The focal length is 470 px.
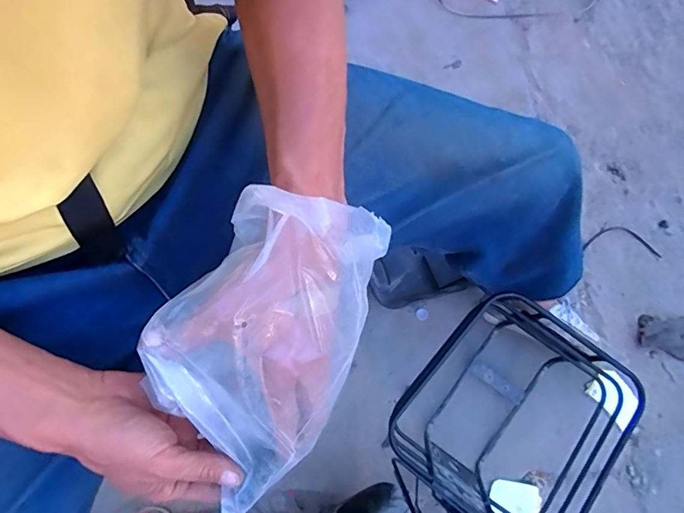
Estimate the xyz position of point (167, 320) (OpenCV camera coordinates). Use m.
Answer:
(-0.117, 0.043, 0.308)

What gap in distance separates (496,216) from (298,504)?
0.627 meters

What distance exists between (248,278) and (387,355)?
0.661m

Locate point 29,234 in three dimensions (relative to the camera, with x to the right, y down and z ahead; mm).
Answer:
(-225, -16, 326)

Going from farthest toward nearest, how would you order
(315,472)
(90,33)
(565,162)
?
(315,472), (565,162), (90,33)

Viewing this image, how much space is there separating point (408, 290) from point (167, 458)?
67.2 cm

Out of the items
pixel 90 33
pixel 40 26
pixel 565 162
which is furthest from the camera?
pixel 565 162

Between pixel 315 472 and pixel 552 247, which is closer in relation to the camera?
pixel 552 247

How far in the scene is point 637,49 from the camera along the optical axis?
3.641 feet

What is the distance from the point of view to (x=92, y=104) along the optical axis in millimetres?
260

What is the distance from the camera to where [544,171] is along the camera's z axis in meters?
0.489

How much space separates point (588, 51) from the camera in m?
1.103

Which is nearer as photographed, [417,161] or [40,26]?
[40,26]

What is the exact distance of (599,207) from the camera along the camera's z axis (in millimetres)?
1015

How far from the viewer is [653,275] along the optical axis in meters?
0.988

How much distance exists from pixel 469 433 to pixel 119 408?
0.686 m

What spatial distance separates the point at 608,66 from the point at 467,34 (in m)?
0.324

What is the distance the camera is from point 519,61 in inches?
43.10

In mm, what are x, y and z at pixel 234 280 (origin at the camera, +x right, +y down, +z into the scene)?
(-70, 15, 300)

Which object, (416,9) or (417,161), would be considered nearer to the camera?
(417,161)

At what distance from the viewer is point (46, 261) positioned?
14.37 inches

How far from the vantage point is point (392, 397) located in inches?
35.07

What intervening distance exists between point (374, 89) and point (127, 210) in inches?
10.20
